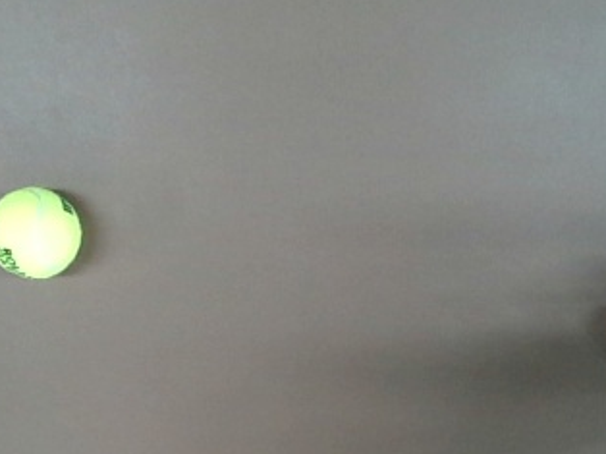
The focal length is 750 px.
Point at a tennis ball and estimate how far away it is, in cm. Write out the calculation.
Position in the image: (31, 225)
Edge pixels: (34, 188), (34, 277)
Size in the image = 277 - 188 = 89 px
Physical size ≈ 6.4 cm
Depth = focal length * physical size / size in the image = 750 * 6.4 / 89 = 53.9 cm
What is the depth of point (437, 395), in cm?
63.1
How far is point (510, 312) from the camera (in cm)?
61.3
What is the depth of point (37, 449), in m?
0.641
